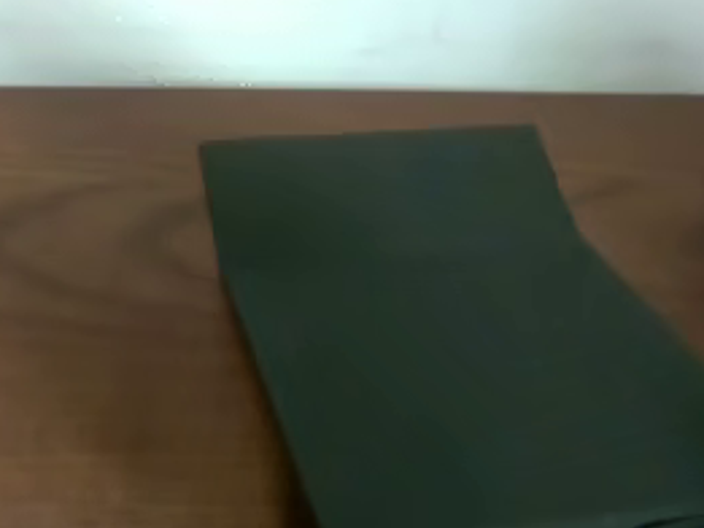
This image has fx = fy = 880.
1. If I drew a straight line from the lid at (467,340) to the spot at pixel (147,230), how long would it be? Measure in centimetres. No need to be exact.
17 centimetres.
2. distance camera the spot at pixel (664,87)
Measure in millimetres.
613 millimetres.
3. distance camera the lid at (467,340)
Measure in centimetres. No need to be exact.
41 centimetres.
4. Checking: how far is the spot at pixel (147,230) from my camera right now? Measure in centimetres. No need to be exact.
44 centimetres.
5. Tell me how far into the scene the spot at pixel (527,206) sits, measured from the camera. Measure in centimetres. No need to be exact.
51 centimetres.
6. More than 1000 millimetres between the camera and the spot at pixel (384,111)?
No.
